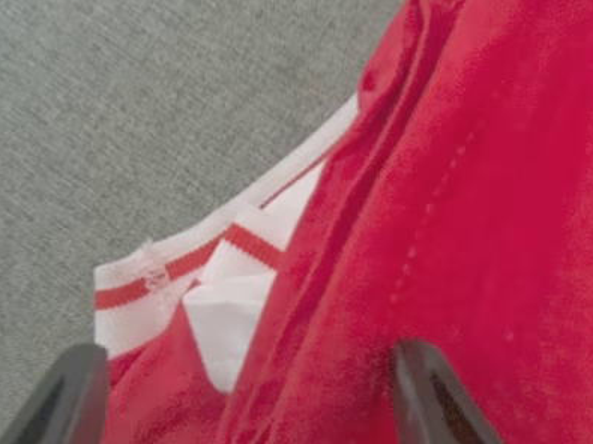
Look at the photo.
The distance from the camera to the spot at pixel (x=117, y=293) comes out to 13.5 cm.
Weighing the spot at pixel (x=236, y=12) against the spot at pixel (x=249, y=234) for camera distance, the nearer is the spot at pixel (x=249, y=234).
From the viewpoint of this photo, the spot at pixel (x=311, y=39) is 16.4 cm away.
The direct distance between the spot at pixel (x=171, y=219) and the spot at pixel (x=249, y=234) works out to 2.3 cm.
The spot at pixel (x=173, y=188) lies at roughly 15.6 cm from the camera.
